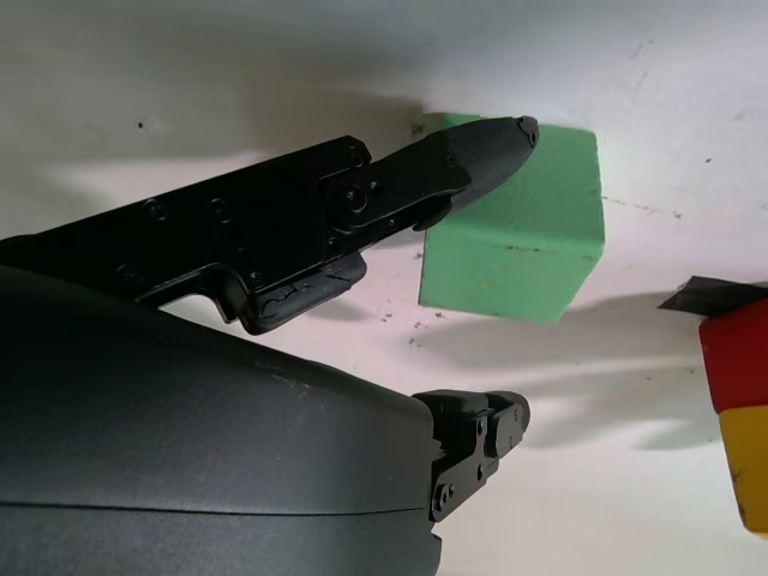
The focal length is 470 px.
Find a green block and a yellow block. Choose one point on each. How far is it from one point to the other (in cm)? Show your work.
Green block: pixel (513, 255), depth ≈ 13.0 cm
Yellow block: pixel (742, 425), depth ≈ 18.9 cm
Gap across the image ≈ 12.6 cm
Depth gap = 18.9 - 13.0 = 5.9 cm
Total distance = sqrt(gap across the image^2 + depth gap^2) = sqrt(12.6^2 + 5.9^2) = 13.9 cm
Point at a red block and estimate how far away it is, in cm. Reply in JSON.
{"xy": [735, 339], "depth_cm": 20.6}
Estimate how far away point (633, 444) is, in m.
0.396
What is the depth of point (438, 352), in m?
0.306
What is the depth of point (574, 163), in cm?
14.1
